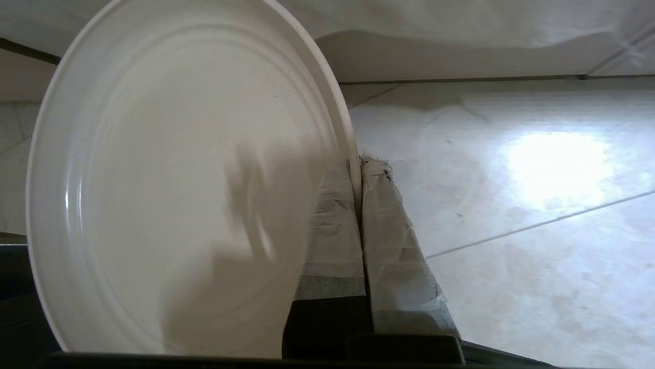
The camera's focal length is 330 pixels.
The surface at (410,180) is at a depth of 64 cm.
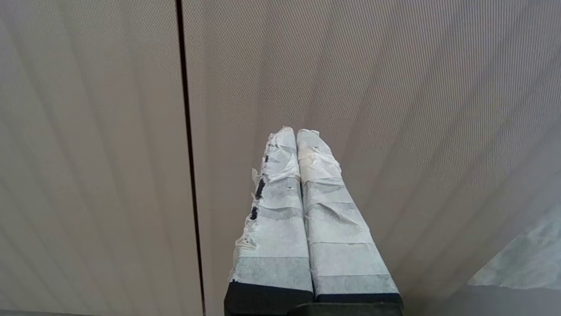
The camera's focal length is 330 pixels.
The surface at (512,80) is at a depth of 28 cm.
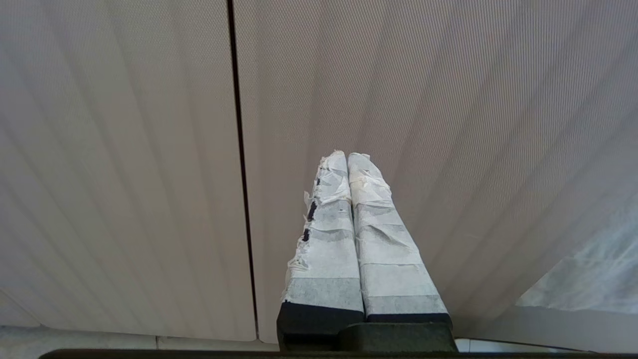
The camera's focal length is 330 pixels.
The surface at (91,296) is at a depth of 52 cm.
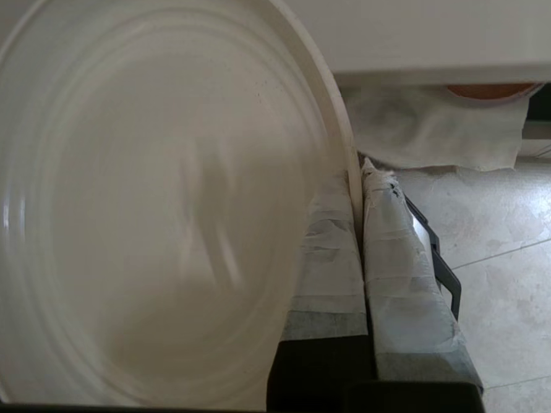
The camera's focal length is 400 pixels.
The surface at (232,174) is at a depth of 17 cm.
